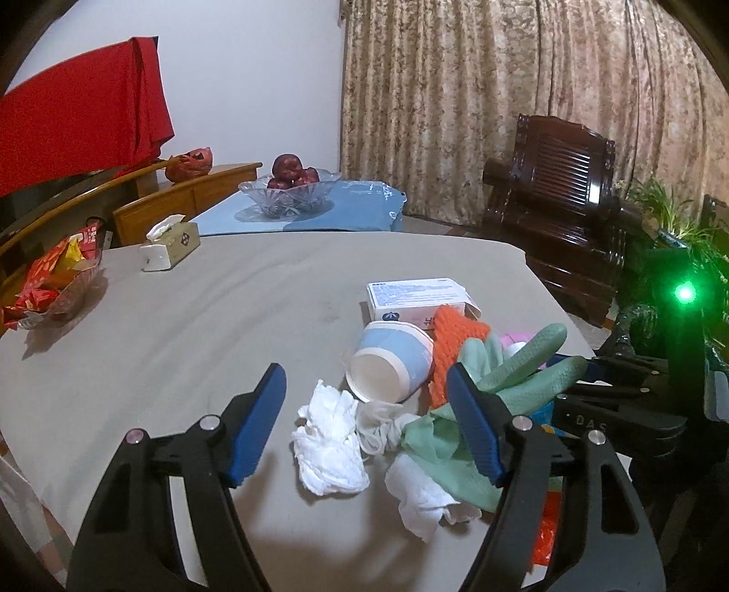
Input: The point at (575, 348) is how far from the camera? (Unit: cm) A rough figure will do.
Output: Roughly 27 centimeters from the viewpoint.
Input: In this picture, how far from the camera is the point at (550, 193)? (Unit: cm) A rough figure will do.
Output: 140 centimeters from the camera.
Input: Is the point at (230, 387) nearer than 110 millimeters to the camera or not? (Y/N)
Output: N
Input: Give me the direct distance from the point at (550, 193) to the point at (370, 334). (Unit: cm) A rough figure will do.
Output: It's about 177 centimeters.
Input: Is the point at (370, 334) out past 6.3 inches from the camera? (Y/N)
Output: Y
